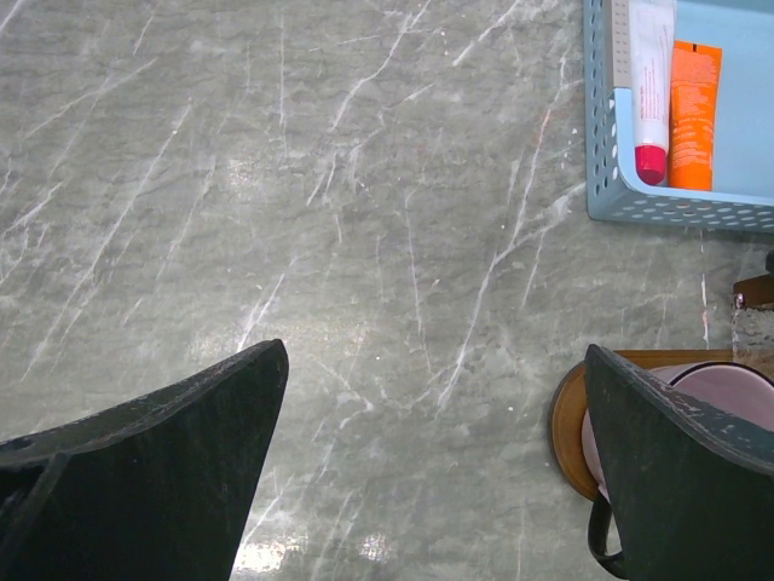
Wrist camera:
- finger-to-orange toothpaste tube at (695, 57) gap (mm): 378
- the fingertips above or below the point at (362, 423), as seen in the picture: above
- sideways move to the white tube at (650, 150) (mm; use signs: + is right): +141
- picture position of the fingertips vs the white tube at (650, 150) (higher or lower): lower
